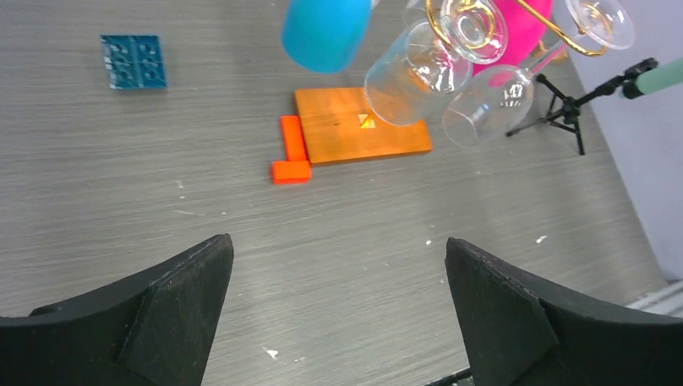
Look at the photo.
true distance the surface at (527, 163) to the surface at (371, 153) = 33.3 centimeters.
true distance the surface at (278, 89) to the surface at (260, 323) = 34.1 centimeters.
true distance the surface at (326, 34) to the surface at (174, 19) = 33.3 centimeters.
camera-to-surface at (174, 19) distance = 54.3 centimeters.
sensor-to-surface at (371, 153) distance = 56.2 centimeters.
